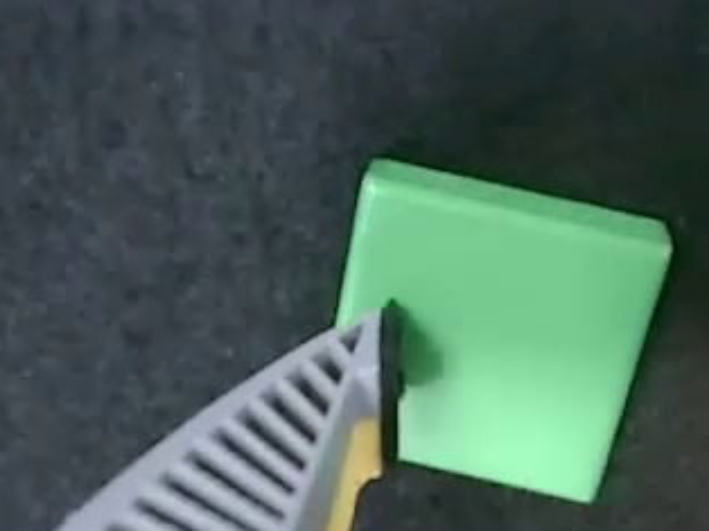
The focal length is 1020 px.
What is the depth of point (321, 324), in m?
0.12
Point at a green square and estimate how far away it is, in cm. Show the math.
Position in the image: (524, 290)
Opposite edges: (342, 299), (635, 364)
Apparent size = √((635 - 342)² + (364 - 299)²) = 300 px
Real size ≈ 3.4 cm
Depth = focal length × real size / apparent size = 1020 × 3.4 / 300 = 11.6 cm
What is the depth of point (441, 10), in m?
0.11
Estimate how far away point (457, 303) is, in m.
0.11
